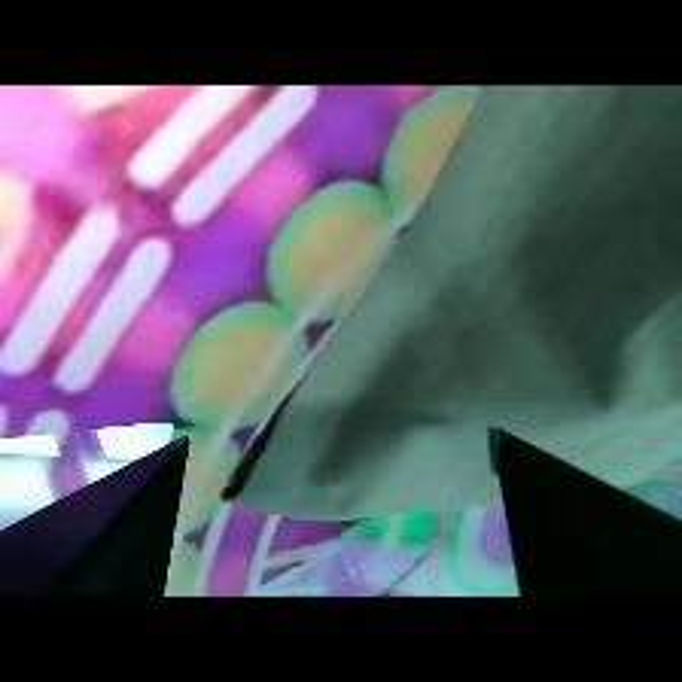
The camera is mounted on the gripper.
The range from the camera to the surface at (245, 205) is 14 centimeters.
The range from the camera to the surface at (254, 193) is 14 centimeters.
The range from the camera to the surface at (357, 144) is 14 centimeters.
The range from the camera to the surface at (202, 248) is 14 centimeters.
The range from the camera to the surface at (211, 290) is 14 centimeters.
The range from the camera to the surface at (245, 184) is 13 centimeters.
